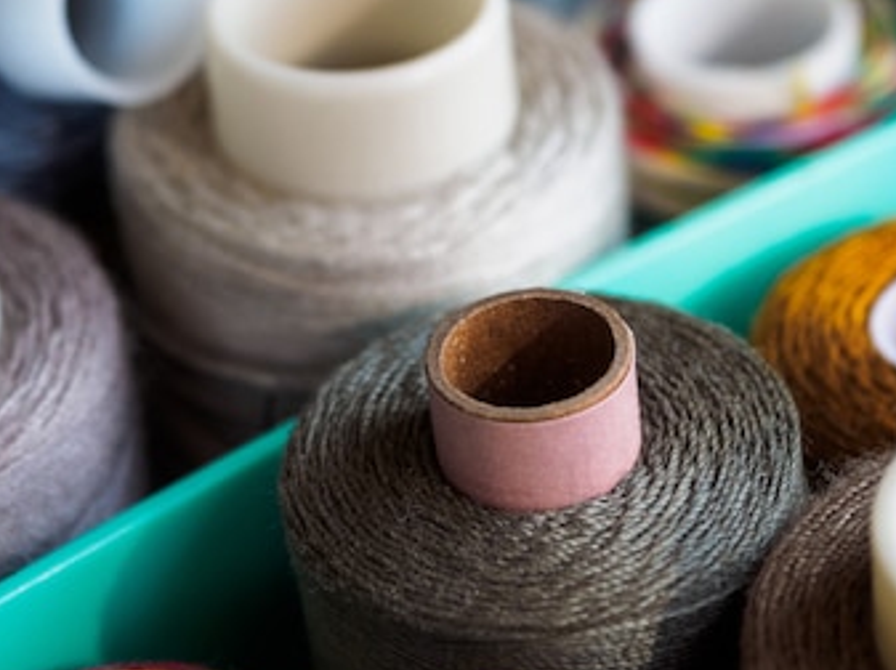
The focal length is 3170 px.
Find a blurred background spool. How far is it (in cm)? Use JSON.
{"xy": [352, 168], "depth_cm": 30.8}
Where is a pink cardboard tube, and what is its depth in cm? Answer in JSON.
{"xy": [535, 400], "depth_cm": 27.1}
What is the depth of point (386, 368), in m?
0.282
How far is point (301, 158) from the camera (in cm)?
30.8
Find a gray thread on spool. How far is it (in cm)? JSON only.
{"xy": [551, 567], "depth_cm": 26.2}
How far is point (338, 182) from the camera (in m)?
0.309
